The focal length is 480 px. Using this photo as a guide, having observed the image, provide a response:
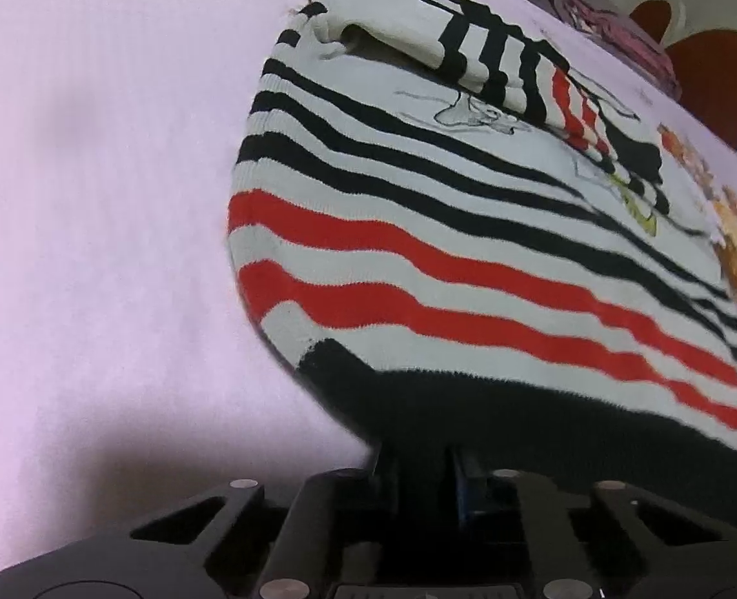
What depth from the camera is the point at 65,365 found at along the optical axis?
0.406 feet

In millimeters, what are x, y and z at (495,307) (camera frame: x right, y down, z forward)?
(57, 3, 212)

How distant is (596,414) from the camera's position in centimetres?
20.3

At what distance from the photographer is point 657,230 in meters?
0.369

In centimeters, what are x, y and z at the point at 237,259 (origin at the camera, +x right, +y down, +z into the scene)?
(-4.7, -1.5, 16.9)

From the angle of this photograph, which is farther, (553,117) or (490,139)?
(553,117)

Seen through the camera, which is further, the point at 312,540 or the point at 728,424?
the point at 728,424

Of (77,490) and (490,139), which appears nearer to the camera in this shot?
(77,490)

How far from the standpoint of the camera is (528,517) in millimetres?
77

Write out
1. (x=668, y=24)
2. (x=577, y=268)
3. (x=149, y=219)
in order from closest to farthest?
(x=149, y=219)
(x=577, y=268)
(x=668, y=24)

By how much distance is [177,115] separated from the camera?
7.62 inches

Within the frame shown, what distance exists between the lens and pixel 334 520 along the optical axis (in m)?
0.082

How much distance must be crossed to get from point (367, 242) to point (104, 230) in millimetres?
105

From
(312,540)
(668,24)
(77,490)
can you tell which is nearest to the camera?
(312,540)

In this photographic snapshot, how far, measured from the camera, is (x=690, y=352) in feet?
0.908

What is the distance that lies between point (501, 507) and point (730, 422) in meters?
0.289

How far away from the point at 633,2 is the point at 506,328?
236.3 cm

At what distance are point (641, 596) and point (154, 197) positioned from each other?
0.186 m

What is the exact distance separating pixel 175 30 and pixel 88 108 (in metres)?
0.085

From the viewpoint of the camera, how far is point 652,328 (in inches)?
10.41

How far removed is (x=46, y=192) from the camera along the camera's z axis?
5.80 inches

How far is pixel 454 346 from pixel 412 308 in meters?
0.023

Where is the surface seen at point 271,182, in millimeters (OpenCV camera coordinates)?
(-41, -48, 193)
